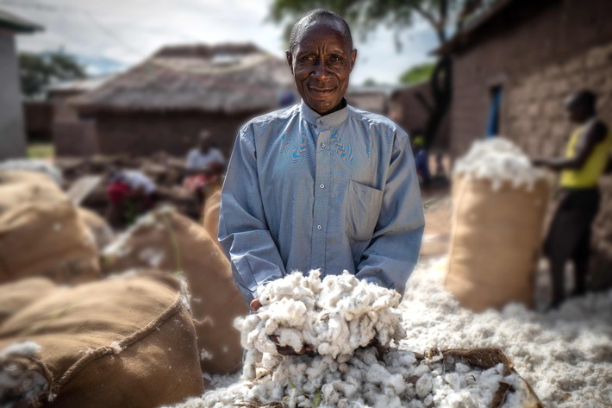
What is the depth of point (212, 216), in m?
2.492
